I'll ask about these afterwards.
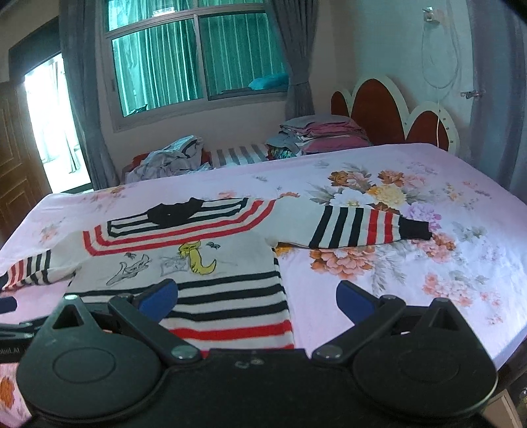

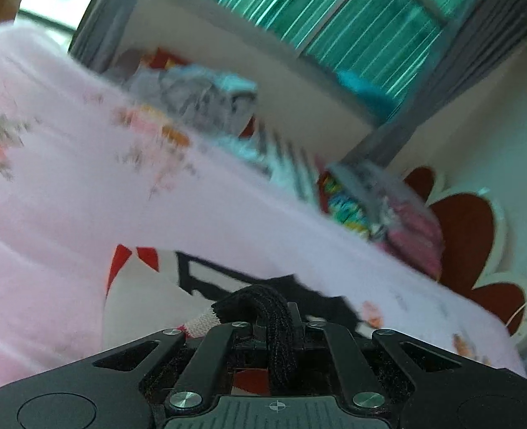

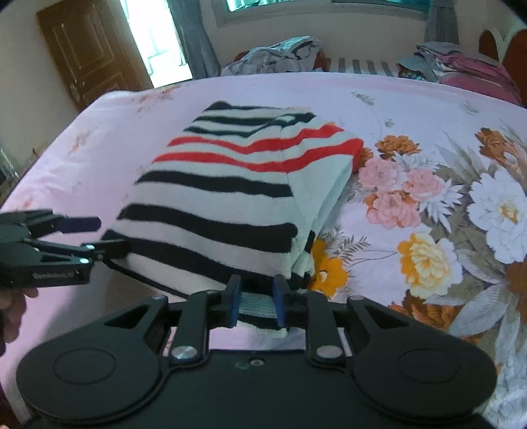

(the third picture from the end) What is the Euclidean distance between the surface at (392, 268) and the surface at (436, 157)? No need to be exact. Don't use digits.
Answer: Two feet
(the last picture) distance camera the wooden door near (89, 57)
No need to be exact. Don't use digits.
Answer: Five feet
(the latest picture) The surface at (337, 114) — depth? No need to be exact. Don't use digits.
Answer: One foot
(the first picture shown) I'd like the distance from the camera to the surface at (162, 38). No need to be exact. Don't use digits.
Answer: Eight feet
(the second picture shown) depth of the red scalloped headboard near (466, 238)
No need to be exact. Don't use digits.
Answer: Five feet
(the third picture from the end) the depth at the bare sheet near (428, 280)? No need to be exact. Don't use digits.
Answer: One foot
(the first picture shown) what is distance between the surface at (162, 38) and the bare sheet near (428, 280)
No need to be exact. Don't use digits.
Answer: Thirteen feet
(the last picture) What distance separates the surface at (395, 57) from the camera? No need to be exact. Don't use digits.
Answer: Four feet
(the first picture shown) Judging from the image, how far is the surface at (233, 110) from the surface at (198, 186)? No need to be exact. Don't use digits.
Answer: Five feet
